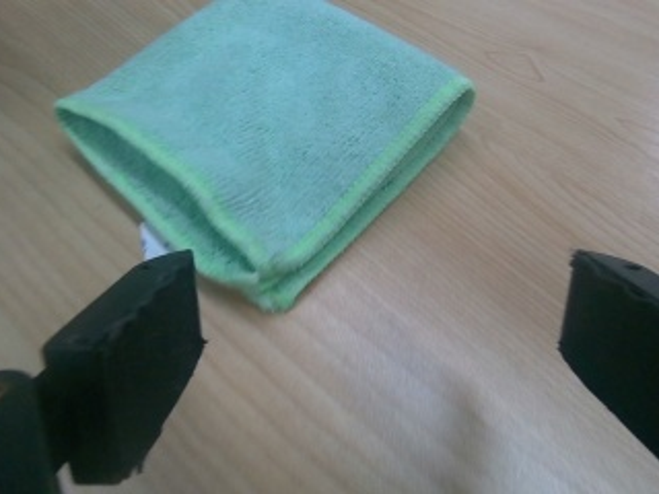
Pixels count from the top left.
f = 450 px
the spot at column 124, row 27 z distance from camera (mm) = 242
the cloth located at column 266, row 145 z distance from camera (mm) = 172
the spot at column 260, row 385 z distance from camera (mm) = 144
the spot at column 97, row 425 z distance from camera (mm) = 62
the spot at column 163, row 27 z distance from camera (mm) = 241
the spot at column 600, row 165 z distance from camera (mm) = 182
